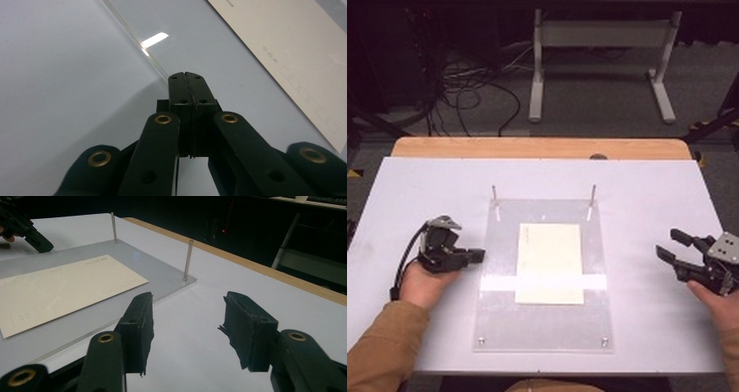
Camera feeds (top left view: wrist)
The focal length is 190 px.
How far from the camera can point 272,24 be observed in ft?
0.569

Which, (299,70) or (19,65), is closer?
(19,65)

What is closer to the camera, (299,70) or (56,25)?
(56,25)

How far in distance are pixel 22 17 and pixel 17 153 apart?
67 millimetres

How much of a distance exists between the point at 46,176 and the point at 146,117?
0.049 metres

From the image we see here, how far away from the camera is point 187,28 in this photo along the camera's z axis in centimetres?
13.4

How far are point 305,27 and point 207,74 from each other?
144 mm

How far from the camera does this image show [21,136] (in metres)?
0.078

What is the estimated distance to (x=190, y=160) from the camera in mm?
94

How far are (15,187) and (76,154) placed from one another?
23 millimetres

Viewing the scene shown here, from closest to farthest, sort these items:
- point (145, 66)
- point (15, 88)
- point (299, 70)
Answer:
1. point (15, 88)
2. point (145, 66)
3. point (299, 70)

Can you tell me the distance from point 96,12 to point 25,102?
2.46 inches

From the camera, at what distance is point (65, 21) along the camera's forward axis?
10.3 cm

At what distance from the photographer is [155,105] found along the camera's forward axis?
104 millimetres

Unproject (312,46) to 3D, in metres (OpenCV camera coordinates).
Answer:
(0.133, -0.049, 0.183)

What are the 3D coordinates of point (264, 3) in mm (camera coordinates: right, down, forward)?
(86, -90, 182)

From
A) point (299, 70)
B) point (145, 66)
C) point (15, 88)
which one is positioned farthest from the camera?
point (299, 70)

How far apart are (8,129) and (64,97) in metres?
0.024

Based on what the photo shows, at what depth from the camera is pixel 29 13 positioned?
9.7 cm

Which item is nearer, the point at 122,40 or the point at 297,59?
the point at 122,40

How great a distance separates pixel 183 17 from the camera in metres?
0.137

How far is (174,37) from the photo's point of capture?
0.416ft

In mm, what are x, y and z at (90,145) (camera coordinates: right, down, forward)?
(-37, 21, 86)
